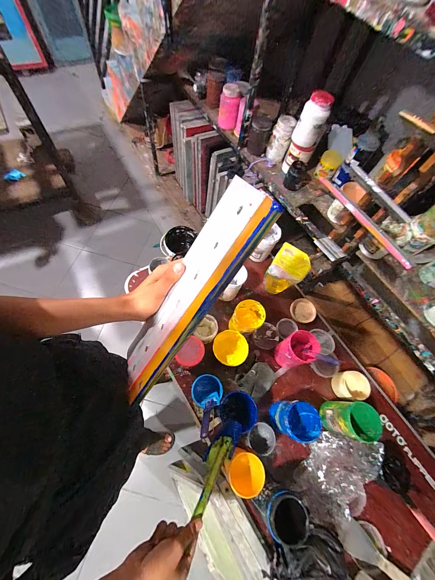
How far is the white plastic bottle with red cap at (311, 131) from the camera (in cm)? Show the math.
Edges: (322, 90), (285, 173)
True span ≈ 37.7 cm
Apparent span = √((322 - 285)² + (173 - 90)²) = 91 px
Focal length ≈ 230 px
Depth = focal length × true span / apparent span = 230 × 37.7 / 91 = 95.3 cm
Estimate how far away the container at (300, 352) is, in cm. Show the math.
Edges: (278, 365), (315, 337)
True span ≈ 15.3 cm
Apparent span = √((315 - 278)² + (365 - 337)²) = 46 px
Depth = focal length × true span / apparent span = 230 × 15.3 / 46 = 76.5 cm
